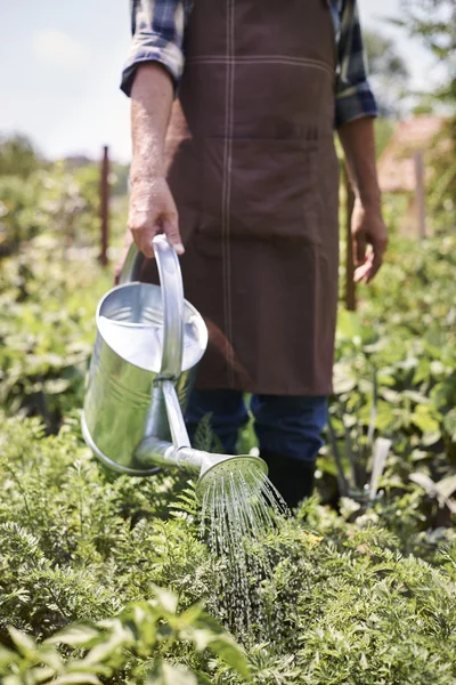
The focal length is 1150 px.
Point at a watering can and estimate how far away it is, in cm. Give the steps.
Location: (151, 377)
Endpoints: (132, 244), (198, 496)
Span in the image = sqrt((198 - 132)**2 + (496 - 244)**2) = 260 px
Physical span ~ 43.4 cm
Depth = focal length * physical span / span in the image = 1150 * 43.4 / 260 = 192.0 cm
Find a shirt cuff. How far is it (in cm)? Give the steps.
Location: (152, 54)
Endpoints: (123, 67), (181, 50)
Span in the image = sqrt((181 - 123)**2 + (67 - 50)**2) = 60 px
Physical span ~ 10.9 cm
Depth = focal length * physical span / span in the image = 1150 * 10.9 / 60 = 208.9 cm
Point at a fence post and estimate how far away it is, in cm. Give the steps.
Location: (349, 244)
Endpoints: (344, 164), (351, 311)
Span in the image = sqrt((351 - 344)**2 + (311 - 164)**2) = 147 px
Physical span ~ 45.2 cm
Depth = focal length * physical span / span in the image = 1150 * 45.2 / 147 = 353.6 cm
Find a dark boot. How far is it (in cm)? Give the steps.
Location: (290, 476)
Endpoints: (266, 450), (308, 496)
Span in the image = sqrt((308 - 266)**2 + (496 - 450)**2) = 62 px
Physical span ~ 12.3 cm
Depth = focal length * physical span / span in the image = 1150 * 12.3 / 62 = 228.1 cm
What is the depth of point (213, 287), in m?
2.205
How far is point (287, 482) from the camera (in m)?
2.286
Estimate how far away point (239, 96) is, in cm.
215.1
